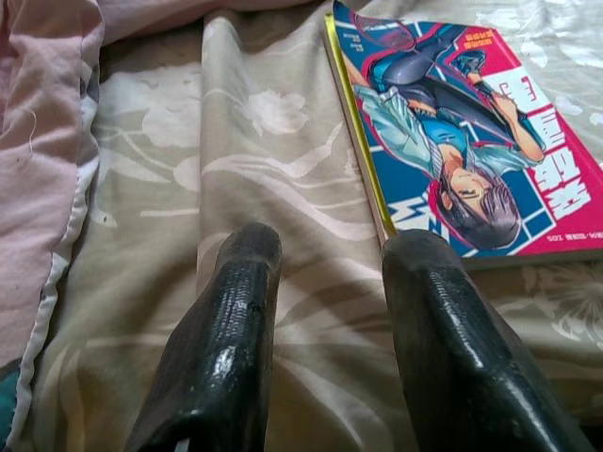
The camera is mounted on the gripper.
### In this image, is the surface at x=507, y=207 over 20 inches away from the camera?
nope

### In this image, is the surface at x=354, y=281 over 3 inches away from the camera?
yep

### In this image, is the surface at x=21, y=267 over 9 inches away from the camera?
nope

